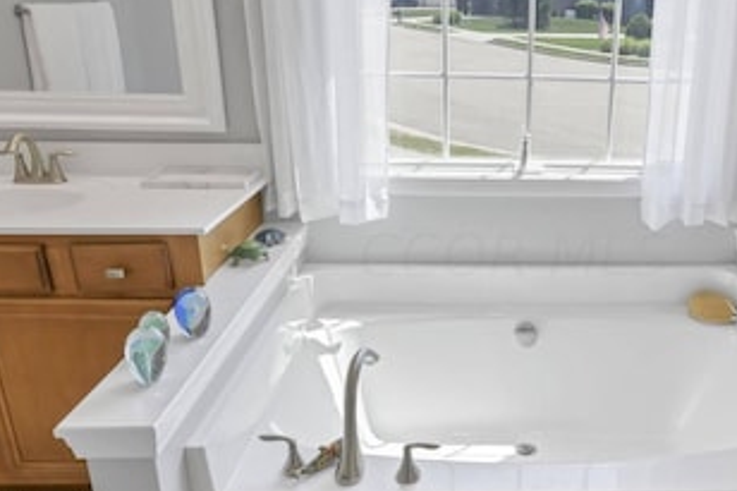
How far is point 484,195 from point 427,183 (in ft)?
0.63

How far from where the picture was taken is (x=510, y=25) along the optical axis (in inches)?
83.1

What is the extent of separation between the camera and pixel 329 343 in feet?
6.77

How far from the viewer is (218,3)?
2.17 m

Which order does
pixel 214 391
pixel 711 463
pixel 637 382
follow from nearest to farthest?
1. pixel 711 463
2. pixel 214 391
3. pixel 637 382

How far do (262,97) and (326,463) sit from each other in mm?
1192

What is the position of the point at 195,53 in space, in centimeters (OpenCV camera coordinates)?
(-49, -57, 221)

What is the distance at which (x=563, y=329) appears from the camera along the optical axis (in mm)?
2087

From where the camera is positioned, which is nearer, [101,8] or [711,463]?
[711,463]

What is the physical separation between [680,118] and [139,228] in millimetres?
1542

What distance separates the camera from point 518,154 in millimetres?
2244

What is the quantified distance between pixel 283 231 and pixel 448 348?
636 mm

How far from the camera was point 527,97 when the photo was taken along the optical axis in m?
2.16

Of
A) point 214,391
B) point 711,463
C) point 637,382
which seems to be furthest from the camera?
point 637,382

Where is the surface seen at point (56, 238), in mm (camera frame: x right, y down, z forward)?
(-759, -16, 1936)

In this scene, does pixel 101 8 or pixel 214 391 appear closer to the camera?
pixel 214 391

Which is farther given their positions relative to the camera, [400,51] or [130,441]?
[400,51]

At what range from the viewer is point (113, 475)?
136 cm

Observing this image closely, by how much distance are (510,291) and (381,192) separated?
53 centimetres

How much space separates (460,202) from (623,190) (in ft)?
1.78

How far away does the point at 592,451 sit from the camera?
2.01 m

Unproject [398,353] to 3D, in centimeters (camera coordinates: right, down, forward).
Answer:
(11, 34, 215)

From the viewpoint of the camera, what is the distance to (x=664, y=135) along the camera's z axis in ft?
6.35
